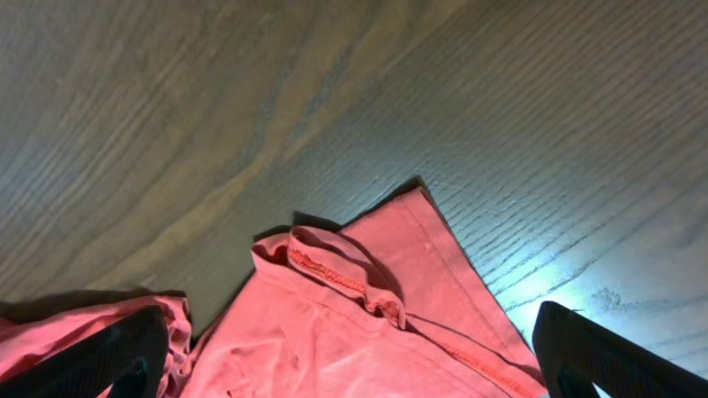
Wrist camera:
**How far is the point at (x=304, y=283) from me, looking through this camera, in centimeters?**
24.4 cm

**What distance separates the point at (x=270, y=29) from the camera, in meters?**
0.203 m

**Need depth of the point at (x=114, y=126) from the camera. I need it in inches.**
9.4 in

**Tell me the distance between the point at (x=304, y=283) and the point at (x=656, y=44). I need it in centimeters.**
22.9 cm

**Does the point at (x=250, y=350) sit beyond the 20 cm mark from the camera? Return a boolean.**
True

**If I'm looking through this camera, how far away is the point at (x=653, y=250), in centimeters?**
21.1 cm

